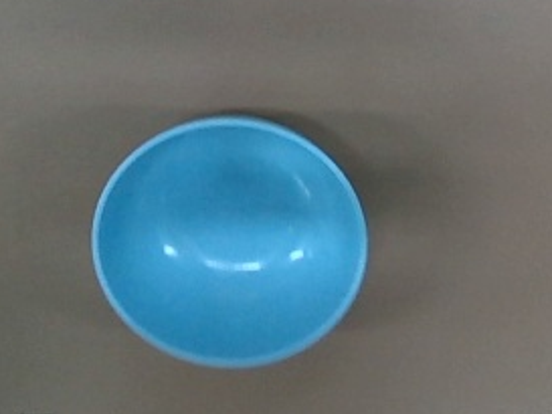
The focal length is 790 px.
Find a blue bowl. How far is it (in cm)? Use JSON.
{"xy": [229, 227], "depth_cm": 42.9}
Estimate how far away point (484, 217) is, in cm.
44.8
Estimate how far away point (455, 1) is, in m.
0.407
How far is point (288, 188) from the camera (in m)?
0.419
